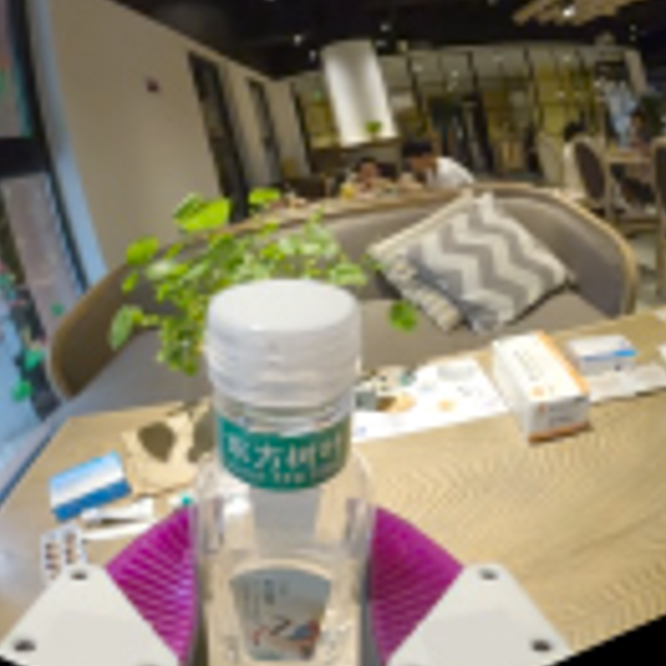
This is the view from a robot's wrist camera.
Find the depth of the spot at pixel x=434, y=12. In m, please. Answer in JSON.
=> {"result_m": 4.65}
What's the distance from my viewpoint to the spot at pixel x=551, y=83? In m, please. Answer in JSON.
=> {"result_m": 5.06}
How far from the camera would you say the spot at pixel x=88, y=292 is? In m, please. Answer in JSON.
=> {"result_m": 1.35}
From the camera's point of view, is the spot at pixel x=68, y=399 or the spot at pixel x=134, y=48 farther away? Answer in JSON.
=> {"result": "spot at pixel x=134, y=48"}
